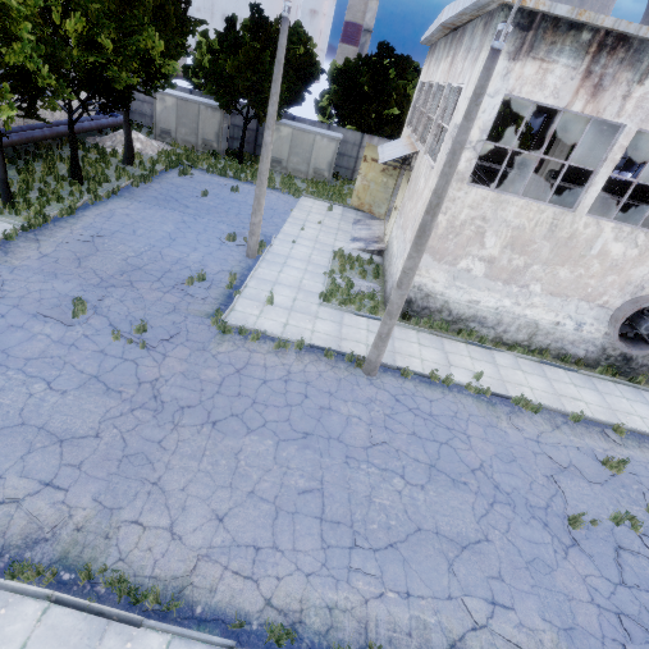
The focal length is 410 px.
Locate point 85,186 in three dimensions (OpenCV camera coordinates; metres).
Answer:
(-12.53, -7.15, 21.27)

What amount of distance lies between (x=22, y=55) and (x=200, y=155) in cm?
1685

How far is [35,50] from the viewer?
50.9 ft

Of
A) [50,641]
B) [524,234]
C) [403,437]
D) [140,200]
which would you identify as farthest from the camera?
[140,200]

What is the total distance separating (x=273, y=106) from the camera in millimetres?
15671

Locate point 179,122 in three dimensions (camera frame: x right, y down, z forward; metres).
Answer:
(-11.27, -15.49, 32.37)

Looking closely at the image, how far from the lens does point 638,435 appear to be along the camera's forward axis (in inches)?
551

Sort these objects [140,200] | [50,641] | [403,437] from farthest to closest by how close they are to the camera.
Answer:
[140,200], [403,437], [50,641]

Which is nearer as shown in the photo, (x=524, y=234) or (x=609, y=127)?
(x=524, y=234)

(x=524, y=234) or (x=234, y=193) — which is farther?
(x=234, y=193)

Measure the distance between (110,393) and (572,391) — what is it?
50.7ft

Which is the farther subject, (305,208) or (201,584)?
(305,208)

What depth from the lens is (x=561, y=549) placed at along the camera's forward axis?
30.4 ft

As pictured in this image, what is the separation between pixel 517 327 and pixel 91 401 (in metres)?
15.3

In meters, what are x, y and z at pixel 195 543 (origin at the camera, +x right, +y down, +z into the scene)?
(-2.44, 4.12, 7.25)

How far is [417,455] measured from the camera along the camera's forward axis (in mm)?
10684

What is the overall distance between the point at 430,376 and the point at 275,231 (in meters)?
12.4

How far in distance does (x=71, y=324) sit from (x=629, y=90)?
1746 centimetres

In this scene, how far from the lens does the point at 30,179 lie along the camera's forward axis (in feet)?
65.0

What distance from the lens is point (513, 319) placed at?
1666 cm

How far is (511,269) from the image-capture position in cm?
1571

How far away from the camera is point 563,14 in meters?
11.9

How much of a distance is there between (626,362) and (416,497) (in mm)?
12734
